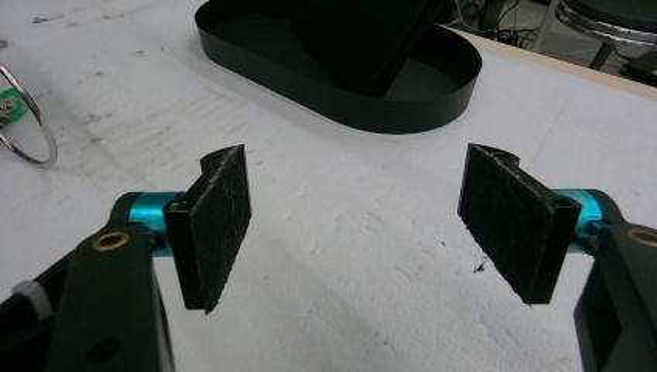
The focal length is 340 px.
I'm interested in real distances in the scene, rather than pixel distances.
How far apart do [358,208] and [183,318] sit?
0.111 m

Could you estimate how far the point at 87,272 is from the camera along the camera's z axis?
0.061 metres

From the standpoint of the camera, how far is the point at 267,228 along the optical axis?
0.640 feet

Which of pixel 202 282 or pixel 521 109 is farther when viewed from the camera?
pixel 521 109

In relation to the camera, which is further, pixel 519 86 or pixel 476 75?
pixel 519 86

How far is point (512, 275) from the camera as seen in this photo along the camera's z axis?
8.7cm

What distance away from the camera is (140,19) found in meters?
0.410

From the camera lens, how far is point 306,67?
1.075 feet

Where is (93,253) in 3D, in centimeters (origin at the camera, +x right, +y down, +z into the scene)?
(-4.6, 1.3, 6.6)

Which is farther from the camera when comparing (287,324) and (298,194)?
(298,194)

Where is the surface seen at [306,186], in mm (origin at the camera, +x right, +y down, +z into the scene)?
(-14, 1, 218)

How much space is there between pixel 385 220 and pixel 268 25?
0.306 metres

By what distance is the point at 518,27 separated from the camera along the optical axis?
193.5cm

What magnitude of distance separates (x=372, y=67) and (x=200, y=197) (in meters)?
0.224

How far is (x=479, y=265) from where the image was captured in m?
0.179

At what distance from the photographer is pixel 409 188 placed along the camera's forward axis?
8.58 inches

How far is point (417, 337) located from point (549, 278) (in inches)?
3.51

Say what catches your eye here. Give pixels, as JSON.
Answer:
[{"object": "ring", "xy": [28, 117]}]
